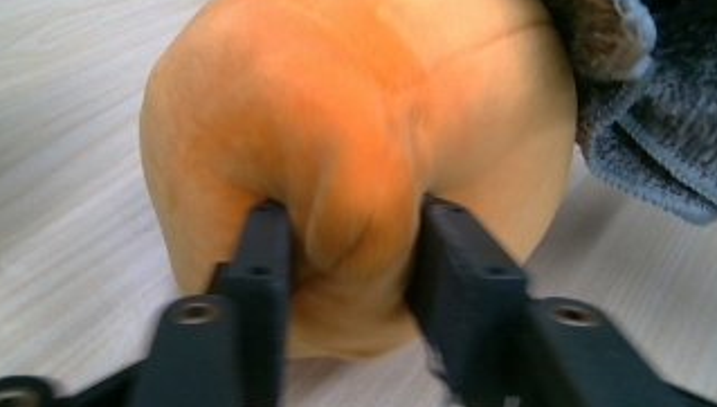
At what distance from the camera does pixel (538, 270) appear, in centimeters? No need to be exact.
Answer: Pixel (538, 270) sits about 21 centimeters away.
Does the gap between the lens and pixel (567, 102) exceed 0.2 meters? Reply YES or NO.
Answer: NO
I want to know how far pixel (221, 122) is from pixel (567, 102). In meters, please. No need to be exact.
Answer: I get 0.08 meters.
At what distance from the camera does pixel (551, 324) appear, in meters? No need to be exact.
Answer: Maybe 0.07 meters.
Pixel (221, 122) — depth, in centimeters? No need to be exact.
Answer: Roughly 9 centimeters.
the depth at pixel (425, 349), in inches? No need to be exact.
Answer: It's about 7 inches away.
